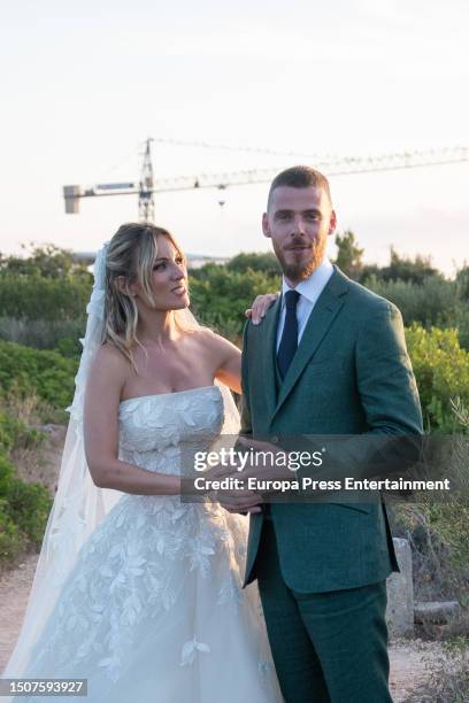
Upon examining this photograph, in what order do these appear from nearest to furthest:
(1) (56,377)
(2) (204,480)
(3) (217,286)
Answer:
(2) (204,480), (1) (56,377), (3) (217,286)

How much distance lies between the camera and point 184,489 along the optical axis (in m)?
4.32

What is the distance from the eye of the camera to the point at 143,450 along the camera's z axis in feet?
14.3

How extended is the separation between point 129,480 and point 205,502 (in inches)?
13.7

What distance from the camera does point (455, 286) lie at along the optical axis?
1831 centimetres

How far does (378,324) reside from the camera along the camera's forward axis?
349 centimetres

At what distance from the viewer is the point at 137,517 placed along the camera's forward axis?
443 centimetres

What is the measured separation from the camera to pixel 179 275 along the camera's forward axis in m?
4.34

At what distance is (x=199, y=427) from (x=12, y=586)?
454 cm

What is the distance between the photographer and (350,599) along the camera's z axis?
354 centimetres

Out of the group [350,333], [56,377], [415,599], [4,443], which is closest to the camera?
[350,333]

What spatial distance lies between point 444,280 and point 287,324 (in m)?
15.7

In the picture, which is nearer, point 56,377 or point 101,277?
point 101,277

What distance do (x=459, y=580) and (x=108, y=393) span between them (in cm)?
296

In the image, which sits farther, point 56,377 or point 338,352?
point 56,377

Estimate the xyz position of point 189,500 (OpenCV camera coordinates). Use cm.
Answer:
(-18, 58, 438)

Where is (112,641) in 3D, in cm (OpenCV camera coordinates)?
(-46, 110, 427)

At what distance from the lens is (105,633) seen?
4.32 metres

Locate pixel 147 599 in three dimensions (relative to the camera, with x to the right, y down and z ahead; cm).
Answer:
(-33, 95, 430)

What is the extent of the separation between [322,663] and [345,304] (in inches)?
45.2

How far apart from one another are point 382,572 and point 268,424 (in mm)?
594

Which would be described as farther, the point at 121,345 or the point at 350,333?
the point at 121,345

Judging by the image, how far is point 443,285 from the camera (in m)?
18.1
